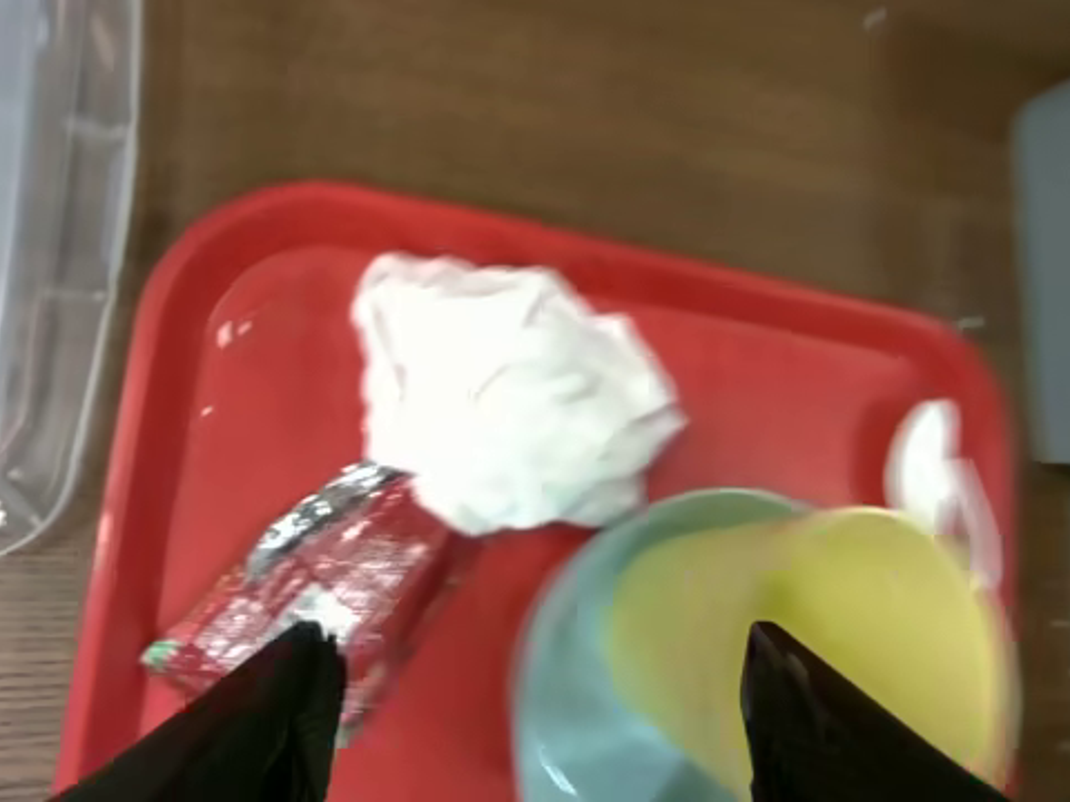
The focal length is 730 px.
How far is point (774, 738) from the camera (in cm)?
8.1
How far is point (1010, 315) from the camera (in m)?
0.310
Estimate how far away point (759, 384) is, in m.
0.260
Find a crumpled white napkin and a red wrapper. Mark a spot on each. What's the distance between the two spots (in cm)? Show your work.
Crumpled white napkin: pixel (509, 397), depth ≈ 19.8 cm
Red wrapper: pixel (308, 584), depth ≈ 20.1 cm
Difference across the image ≈ 7.6 cm
Depth difference = 20.1 − 19.8 = 0.3 cm
Distance = √(difference across the image² + depth difference²) = √(7.6² + 0.3²) = 7.6 cm
